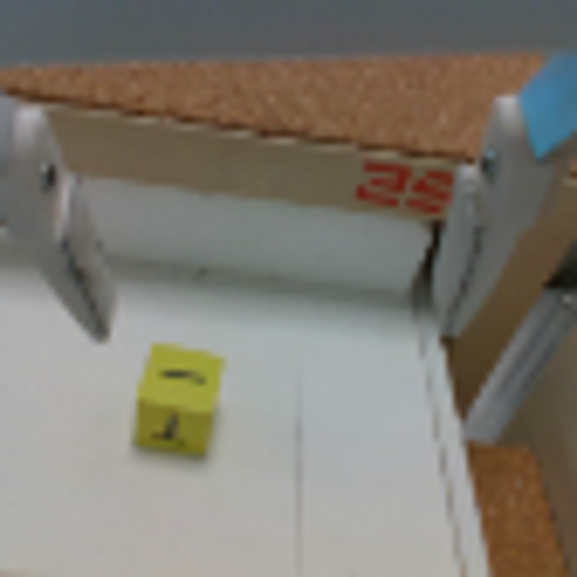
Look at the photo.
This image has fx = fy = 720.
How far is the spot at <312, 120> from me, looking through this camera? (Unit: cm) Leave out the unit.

35.8

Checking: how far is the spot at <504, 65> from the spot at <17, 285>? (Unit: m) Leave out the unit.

0.307

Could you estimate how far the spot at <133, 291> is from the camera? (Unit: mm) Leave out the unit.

405

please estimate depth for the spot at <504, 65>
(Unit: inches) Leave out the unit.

17.1

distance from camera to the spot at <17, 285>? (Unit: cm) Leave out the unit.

39.4

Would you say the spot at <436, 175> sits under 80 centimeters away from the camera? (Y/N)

Y

